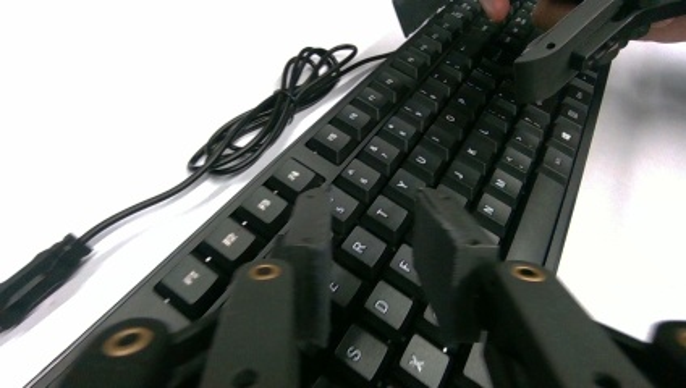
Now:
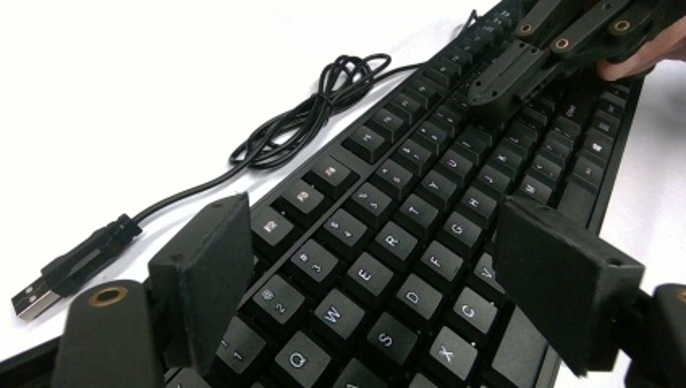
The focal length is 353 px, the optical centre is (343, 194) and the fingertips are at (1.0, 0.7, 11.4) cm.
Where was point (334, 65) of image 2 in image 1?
[297, 58]
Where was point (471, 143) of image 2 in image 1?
[440, 137]
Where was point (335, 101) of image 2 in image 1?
[299, 96]
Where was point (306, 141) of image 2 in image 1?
[269, 142]
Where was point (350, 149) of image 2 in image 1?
[315, 150]
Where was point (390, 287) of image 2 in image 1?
[358, 297]
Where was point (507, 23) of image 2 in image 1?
[476, 8]
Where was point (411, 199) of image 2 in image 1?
[379, 201]
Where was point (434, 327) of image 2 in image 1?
[405, 334]
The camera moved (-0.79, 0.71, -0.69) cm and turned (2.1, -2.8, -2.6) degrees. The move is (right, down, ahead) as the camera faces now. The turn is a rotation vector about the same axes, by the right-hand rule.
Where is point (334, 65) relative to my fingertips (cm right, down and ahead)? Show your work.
Same point in image 1: (297, 58)
Lens distortion: small
Corrected for the turn = (297, 58) rotated by (-2.1, 2.8, 2.6) degrees = (321, 72)
Parallax in x = 321 - 334 = -13 px
Pixels from centre = 321 - 343 = -22 px
Depth = (focal length × move right - pixels from centre × move ahead) / parallax = (353 × (-0.79) - (-22) × (-0.69)) / (-13) = (-278.87 - 15.18) / (-13) = -294.05 / (-13) = 22.6 cm
Right of the camera = (x - centre x) × depth / focal length = (334 - 343) × 22.6 / 353 = -0.6 cm
Down from the camera = (y - centre y) × depth / focal length = (65 - 194) × 22.6 / 353 = -8.3 cm
From the fingertips = (right, down, depth) - fingertips = (-0.6, -8.3, 22.6) - (1.0, 0.7, 11.4) = (-1.6, -9.0, 11.2) cm
Between the fingers? no
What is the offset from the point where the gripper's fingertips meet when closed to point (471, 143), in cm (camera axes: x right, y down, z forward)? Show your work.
Same point in image 1: (440, 137)
Lens distortion: small, but the point shifts too little to triangulate reliably
Depth ≈ 18.4 cm
Right of the camera = (x - centre x) × depth / focal length = (471 - 343) × 18.4 / 353 = 6.7 cm
Down from the camera = (y - centre y) × depth / focal length = (143 - 194) × 18.4 / 353 = -2.7 cm
From the fingertips = (right, down, depth) - fingertips = (6.7, -2.7, 18.4) - (1.0, 0.7, 11.4) = (5.7, -3.4, 7.0) cm
Between the fingers? no
